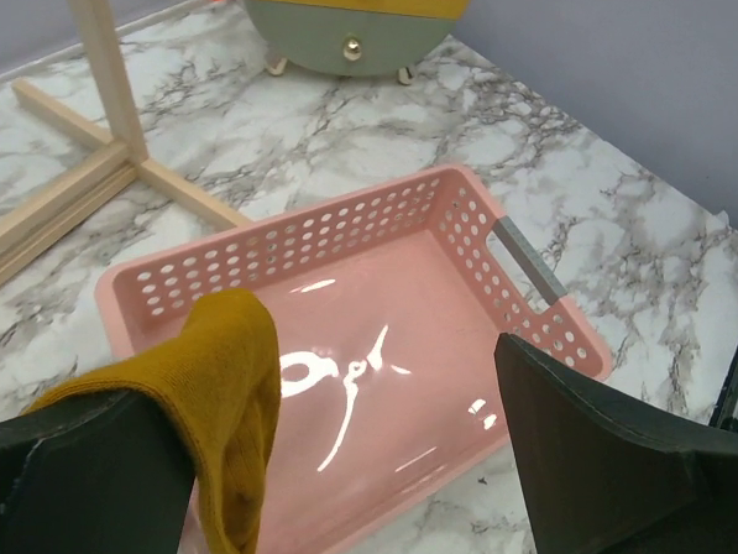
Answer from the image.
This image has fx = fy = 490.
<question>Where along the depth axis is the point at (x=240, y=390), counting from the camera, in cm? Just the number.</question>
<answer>14.8</answer>
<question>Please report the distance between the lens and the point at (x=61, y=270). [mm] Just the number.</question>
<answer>385</answer>
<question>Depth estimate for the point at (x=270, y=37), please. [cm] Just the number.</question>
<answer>49.5</answer>
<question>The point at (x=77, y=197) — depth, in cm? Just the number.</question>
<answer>39.5</answer>
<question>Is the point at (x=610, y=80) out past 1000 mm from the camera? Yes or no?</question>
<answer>No</answer>
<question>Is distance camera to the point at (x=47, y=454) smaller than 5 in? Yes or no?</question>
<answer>Yes</answer>
